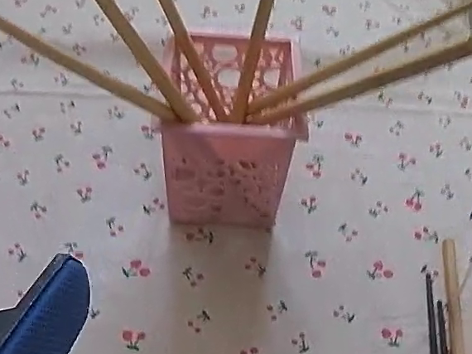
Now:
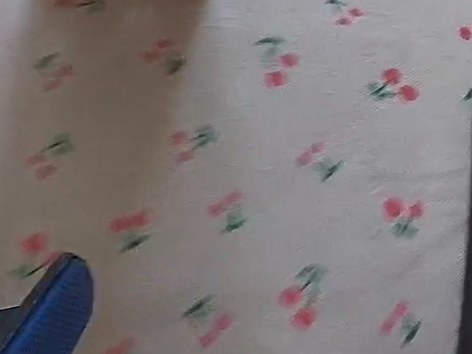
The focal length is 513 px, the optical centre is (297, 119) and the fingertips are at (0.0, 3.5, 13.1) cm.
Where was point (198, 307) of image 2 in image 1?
out of view
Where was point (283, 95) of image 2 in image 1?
[320, 282]
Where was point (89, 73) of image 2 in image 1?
[213, 277]
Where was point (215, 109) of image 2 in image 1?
[285, 293]
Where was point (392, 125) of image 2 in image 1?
[381, 291]
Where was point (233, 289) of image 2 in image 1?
out of view
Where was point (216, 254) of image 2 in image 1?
out of view
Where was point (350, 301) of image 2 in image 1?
out of view
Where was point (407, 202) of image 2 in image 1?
[393, 329]
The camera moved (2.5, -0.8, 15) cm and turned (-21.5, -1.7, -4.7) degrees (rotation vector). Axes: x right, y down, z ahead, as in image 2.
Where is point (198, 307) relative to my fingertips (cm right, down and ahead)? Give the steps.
Same point in image 1: out of view, so can't triangulate
Depth: about 14.1 cm
Right of the camera: about -2.9 cm
Down from the camera: about 5.5 cm
Offset = (right, down, depth) - fingertips = (-2.9, 5.5, 14.1) - (0.0, 3.5, 13.1) = (-2.9, 2.0, 1.0) cm
Between the fingers? no
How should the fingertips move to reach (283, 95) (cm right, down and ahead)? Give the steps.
Same point in image 1: (320, 282)
Lens distortion: small
With the camera's turn undone = (320, 282) rotated by (21.5, 1.7, 4.7) degrees = (329, 86)
Parallax in x = 329 - 283 = 46 px
Pixels from centre = 329 - 297 = 32 px
Depth = (focal length * move right - pixels from centre * move ahead) / parallax = (513 * 2.5 - 32 * 15) / 46 = (1282.5 - 480) / 46 = 802.5 / 46 = 17.4 cm
Right of the camera = (x - centre x) * depth / focal length = (283 - 297) * 17.4 / 513 = -0.5 cm
Down from the camera = (y - centre y) * depth / focal length = (95 - 119) * 17.4 / 513 = -0.8 cm
Offset = (right, down, depth) - fingertips = (-0.5, -0.8, 17.4) - (0.0, 3.5, 13.1) = (-0.5, -4.3, 4.3) cm
Between the fingers? no
